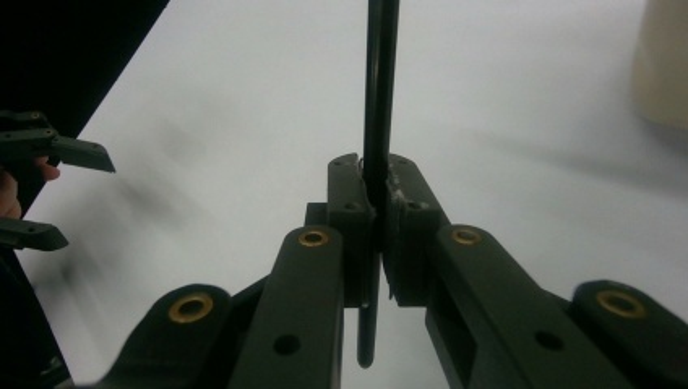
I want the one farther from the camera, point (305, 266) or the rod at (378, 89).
The rod at (378, 89) sits farther back.
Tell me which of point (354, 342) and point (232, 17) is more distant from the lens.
point (232, 17)
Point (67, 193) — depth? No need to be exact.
Roughly 0.43 m from the viewpoint.
